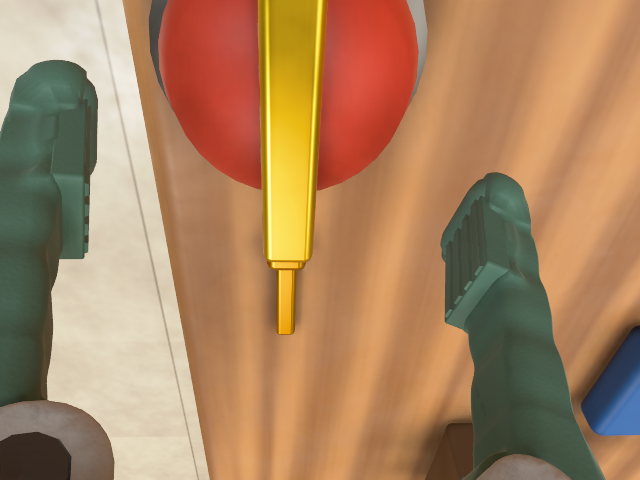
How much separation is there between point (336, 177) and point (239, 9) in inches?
2.23

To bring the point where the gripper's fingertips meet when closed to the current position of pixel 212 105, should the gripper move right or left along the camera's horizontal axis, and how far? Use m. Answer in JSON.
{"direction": "left", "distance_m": 0.021}

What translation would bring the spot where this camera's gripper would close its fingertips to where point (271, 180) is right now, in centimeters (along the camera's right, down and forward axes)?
(-0.6, 0.3, 0.3)

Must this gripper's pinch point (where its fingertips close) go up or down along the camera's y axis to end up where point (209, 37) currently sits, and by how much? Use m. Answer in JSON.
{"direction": "up", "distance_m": 0.032}

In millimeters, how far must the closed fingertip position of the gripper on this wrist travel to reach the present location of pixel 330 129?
15

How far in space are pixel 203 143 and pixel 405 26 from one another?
67 mm

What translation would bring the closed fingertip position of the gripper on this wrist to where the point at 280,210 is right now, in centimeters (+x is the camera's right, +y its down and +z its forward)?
(-0.4, 1.1, 1.0)

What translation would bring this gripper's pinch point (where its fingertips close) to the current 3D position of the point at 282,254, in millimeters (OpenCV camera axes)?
(-4, 24, 21)

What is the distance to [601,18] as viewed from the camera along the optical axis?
0.673 ft

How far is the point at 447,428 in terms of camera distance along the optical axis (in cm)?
39.4

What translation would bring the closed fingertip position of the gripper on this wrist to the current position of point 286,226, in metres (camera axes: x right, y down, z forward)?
(-0.002, 0.016, 0.014)

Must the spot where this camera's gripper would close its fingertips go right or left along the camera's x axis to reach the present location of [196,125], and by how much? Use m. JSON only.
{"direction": "left", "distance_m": 0.028}

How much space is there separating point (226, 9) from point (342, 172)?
0.188 ft

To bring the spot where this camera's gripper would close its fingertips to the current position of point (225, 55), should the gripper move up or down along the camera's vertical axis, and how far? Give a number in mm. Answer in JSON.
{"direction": "up", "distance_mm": 27}

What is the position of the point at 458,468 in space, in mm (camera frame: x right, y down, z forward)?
(104, 172, 369)

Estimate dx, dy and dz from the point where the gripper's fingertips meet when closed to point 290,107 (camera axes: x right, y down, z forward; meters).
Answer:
(0.000, -0.014, -0.010)

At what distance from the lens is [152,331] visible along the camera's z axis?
146.9 cm

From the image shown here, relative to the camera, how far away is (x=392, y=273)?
29.2 centimetres

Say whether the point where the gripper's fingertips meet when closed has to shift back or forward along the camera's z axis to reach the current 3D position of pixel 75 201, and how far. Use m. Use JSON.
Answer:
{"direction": "back", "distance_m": 0.042}

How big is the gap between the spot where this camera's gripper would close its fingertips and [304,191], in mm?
9
